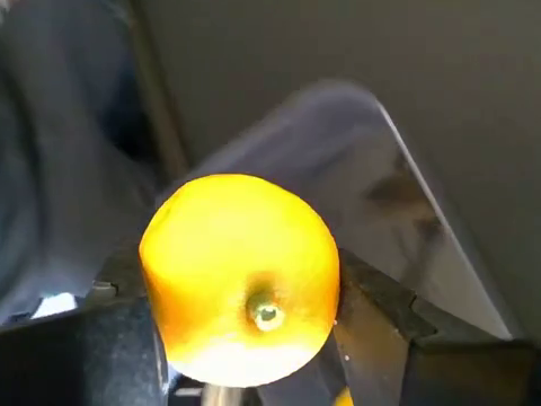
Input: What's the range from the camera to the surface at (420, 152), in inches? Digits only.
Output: 8.3
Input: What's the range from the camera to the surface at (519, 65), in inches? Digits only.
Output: 7.2
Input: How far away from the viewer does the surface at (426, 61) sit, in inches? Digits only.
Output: 8.0
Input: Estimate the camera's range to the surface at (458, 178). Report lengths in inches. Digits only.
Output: 8.0
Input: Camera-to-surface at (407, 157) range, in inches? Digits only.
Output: 8.5
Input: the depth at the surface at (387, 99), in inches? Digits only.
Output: 8.5
